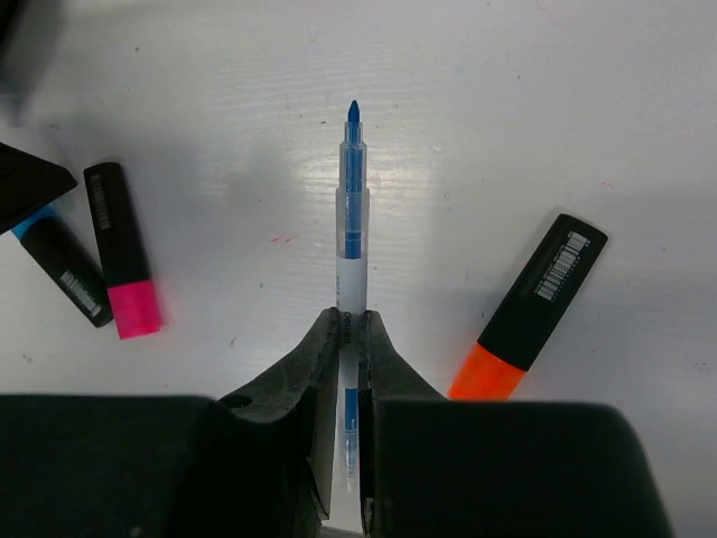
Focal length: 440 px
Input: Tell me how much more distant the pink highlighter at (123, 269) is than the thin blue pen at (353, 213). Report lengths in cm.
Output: 12.6 cm
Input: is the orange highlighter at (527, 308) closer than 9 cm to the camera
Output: No
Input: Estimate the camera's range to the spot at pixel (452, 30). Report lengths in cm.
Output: 20.9 cm
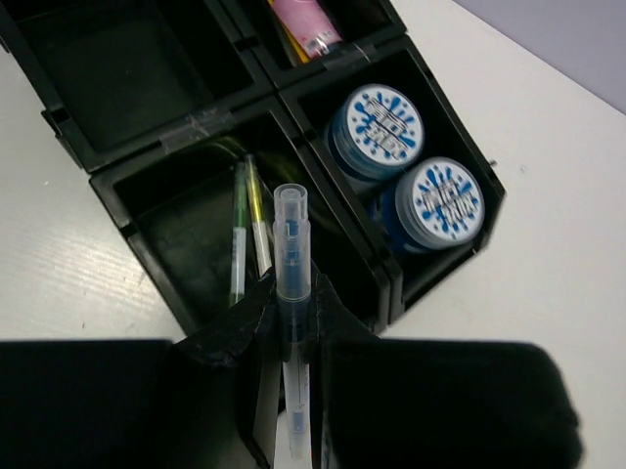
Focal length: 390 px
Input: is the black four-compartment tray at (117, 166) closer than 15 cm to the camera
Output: No
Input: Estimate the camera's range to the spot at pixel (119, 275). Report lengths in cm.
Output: 26.6 cm
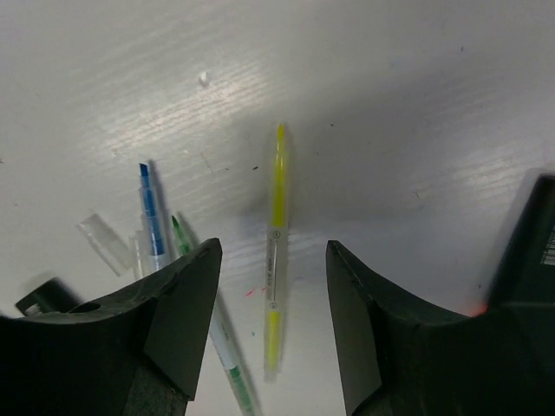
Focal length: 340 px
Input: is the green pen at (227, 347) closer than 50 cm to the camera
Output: Yes
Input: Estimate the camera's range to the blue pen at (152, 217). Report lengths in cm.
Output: 16.4 cm
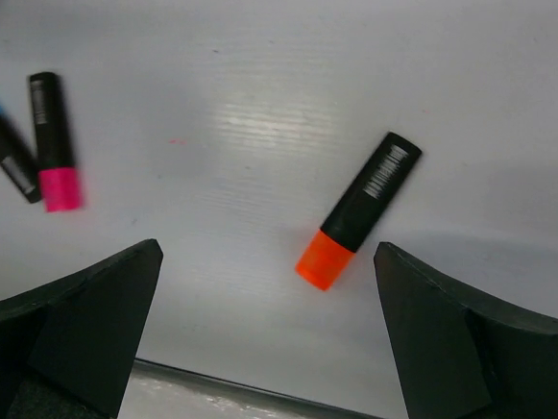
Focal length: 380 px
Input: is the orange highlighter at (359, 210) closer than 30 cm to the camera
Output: Yes
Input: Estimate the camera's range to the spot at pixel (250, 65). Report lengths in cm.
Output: 24.7 cm
